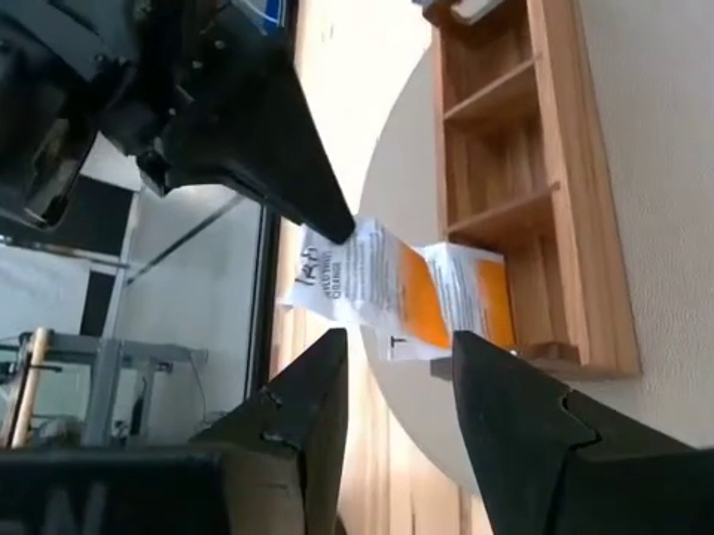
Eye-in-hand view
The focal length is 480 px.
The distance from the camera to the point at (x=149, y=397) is 260 cm.
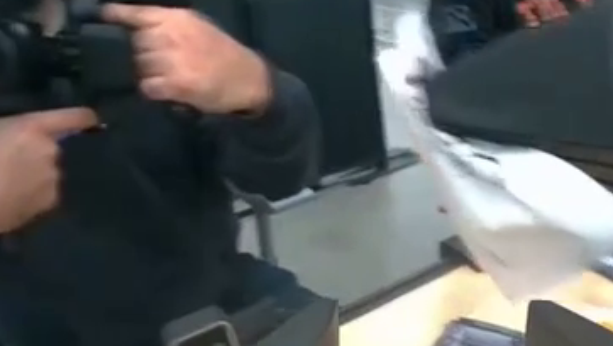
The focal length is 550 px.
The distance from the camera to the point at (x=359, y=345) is 42 cm.
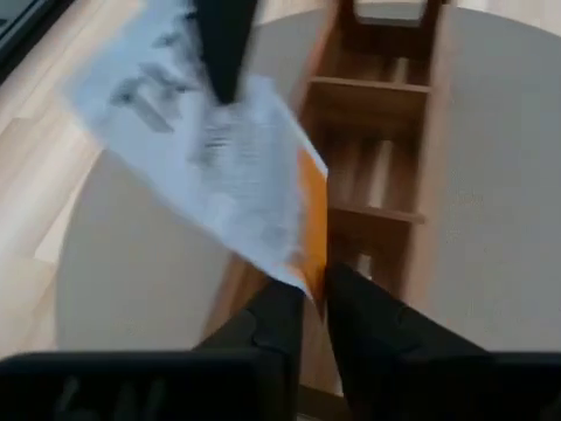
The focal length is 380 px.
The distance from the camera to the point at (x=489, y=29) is 28 cm.
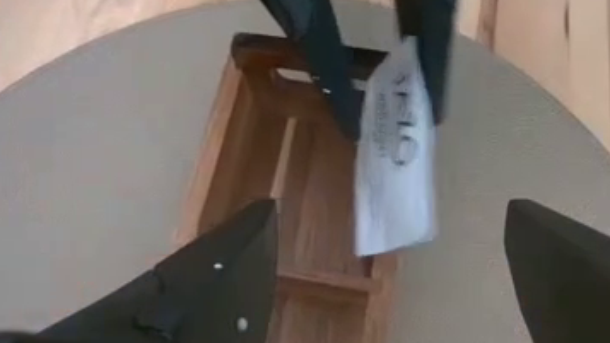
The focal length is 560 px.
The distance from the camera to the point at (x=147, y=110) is 28 cm.
